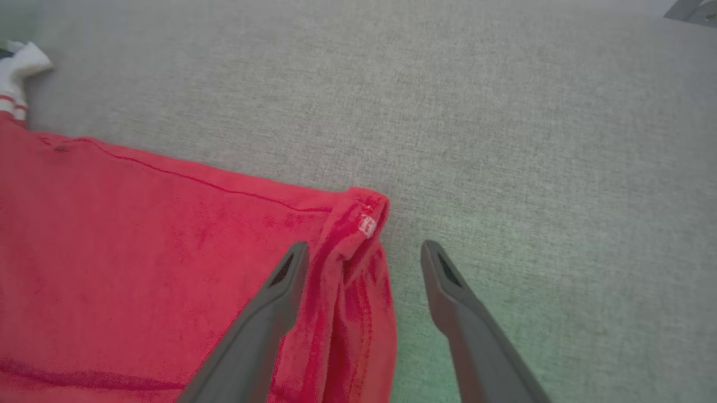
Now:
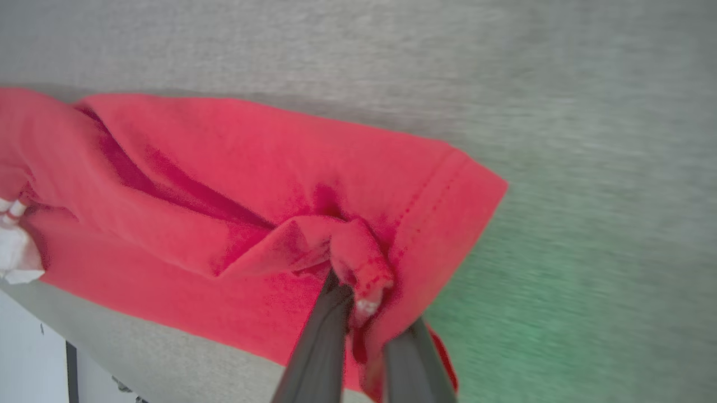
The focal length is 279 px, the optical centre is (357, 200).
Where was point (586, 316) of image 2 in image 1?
out of view
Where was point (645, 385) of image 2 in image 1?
out of view
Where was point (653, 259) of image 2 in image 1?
out of view
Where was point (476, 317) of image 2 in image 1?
out of view
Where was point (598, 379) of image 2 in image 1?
out of view
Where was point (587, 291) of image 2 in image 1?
out of view
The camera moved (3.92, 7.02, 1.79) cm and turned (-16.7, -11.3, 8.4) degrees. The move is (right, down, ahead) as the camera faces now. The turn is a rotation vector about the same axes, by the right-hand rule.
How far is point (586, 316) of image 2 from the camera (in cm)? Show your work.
Match in image 1: out of view, so can't triangulate
Depth ≈ 9.0 cm
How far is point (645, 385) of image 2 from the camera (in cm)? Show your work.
Match in image 1: out of view, so can't triangulate
Depth ≈ 8.6 cm
